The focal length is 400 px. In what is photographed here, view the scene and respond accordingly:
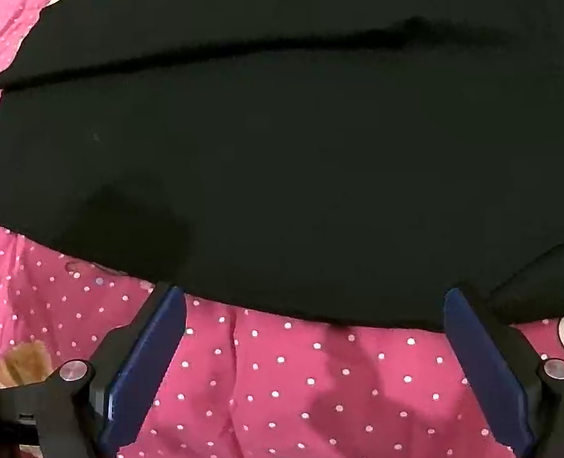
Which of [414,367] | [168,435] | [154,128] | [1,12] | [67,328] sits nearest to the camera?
[414,367]

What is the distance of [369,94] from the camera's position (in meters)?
0.24

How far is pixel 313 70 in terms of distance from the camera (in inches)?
9.96

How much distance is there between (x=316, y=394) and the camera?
0.648ft

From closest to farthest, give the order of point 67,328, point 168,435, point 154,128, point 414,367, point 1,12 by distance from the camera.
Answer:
1. point 414,367
2. point 168,435
3. point 67,328
4. point 154,128
5. point 1,12

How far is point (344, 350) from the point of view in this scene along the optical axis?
0.20 metres

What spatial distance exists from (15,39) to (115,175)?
1.014 feet

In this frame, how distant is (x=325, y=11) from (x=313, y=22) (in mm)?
14

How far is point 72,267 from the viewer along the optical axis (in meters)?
0.26

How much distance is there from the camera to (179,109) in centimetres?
27.4

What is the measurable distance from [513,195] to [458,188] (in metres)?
0.03

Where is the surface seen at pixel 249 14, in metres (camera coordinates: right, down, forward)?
(-0.028, -0.164, 0.274)

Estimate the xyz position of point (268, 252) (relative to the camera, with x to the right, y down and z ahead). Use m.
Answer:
(-0.008, 0.014, 0.224)

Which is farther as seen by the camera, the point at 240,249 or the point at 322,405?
the point at 240,249

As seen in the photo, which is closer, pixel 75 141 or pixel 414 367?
pixel 414 367

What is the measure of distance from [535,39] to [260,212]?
228mm

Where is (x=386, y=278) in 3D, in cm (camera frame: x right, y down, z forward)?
(5.4, 2.7, 20.2)

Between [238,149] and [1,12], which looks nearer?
[238,149]

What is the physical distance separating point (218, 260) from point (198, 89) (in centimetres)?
13.0

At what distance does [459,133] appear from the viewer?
217 millimetres

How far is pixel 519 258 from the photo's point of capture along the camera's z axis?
18.6 centimetres

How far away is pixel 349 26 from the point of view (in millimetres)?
247

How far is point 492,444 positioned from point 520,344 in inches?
4.92
